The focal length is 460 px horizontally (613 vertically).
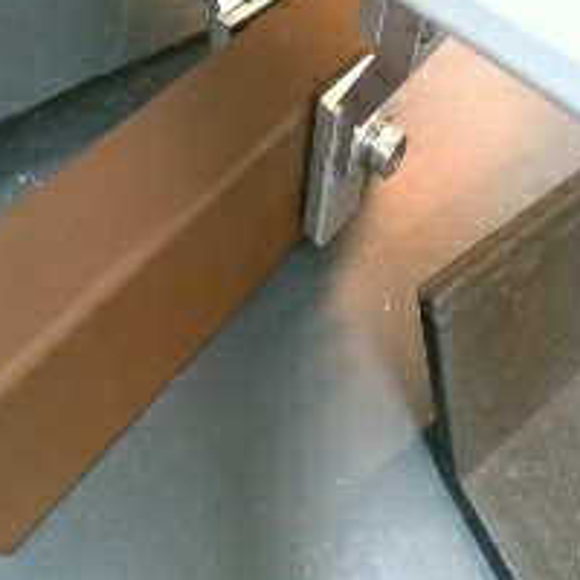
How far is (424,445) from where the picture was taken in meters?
0.13

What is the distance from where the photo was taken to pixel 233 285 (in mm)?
141

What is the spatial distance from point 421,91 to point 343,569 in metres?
0.14

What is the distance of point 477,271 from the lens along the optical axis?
10.9 centimetres

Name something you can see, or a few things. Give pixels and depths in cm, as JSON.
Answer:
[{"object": "fixture", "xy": [549, 358], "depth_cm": 12.7}]

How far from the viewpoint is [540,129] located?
184 mm

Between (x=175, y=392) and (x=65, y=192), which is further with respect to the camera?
(x=175, y=392)

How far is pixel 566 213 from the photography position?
0.12 m

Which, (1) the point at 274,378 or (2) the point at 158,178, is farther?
(1) the point at 274,378

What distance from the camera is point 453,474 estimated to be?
0.12 metres

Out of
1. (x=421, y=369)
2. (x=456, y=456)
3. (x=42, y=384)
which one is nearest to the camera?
(x=42, y=384)

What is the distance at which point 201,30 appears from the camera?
0.576 ft

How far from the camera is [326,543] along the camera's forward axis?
11.7 centimetres

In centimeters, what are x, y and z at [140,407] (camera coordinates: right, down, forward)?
(-4.2, 2.4, 12.5)

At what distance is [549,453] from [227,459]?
0.09 m

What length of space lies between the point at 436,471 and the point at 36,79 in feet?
0.53

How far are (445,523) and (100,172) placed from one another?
0.366 feet

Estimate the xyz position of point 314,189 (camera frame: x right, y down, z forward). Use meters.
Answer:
(0.007, -0.023, 0.139)
